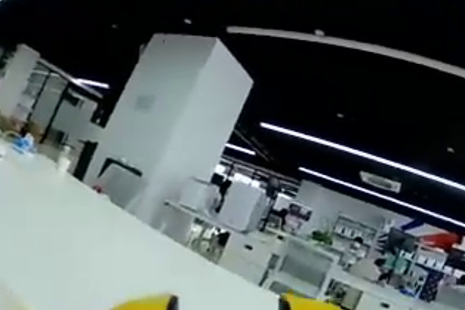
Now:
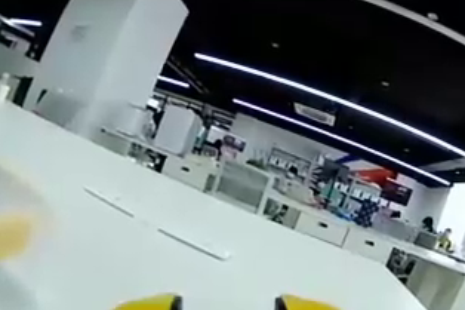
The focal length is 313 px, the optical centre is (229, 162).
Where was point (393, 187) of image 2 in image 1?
[458, 254]
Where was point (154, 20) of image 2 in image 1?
[219, 91]
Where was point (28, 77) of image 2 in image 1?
[93, 142]
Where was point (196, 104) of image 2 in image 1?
[262, 171]
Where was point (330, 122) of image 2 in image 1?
[396, 189]
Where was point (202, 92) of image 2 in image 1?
[268, 160]
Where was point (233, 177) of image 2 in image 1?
[296, 256]
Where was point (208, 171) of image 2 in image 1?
[271, 250]
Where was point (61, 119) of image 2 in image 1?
[122, 195]
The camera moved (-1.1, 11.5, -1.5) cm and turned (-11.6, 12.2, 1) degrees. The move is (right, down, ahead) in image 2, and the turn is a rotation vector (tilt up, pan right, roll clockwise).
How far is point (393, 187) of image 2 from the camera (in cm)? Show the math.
Same point in image 1: (458, 254)
Lens distortion: too large to triangulate
Depth by eye ≈ 429.6 cm
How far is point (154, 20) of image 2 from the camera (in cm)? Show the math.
Same point in image 1: (219, 91)
Lens distortion: too large to triangulate
Depth by eye ≈ 324.6 cm
